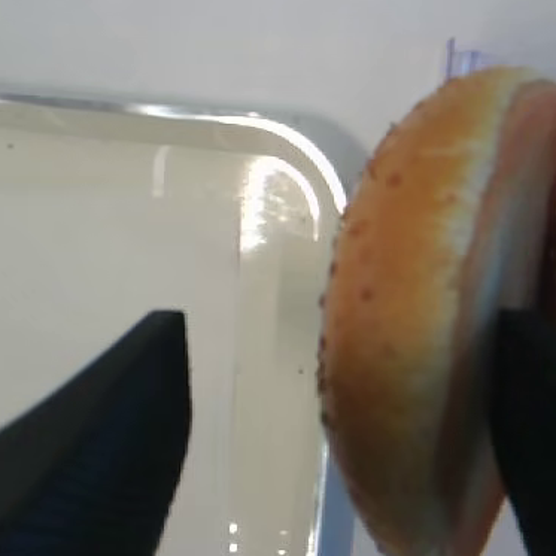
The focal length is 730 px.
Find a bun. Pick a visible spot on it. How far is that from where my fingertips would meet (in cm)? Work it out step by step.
Where the fingertips would meet: at (340, 357), depth ≈ 12.2 cm
Bun: at (438, 245), depth ≈ 10.2 cm
Forward = object depth − fingertip depth = 10.2 − 12.2 = -2.0 cm
Right of the fingertips ≈ 1.4 cm
Down from the fingertips ≈ -2.0 cm
Total distance = √(forward² + right² + down²) = √((-2.0)² + 1.4² + (-2.0)²) = 3.2 cm
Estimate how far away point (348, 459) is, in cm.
11.0
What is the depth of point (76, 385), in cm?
9.3
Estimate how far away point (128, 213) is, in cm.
21.4
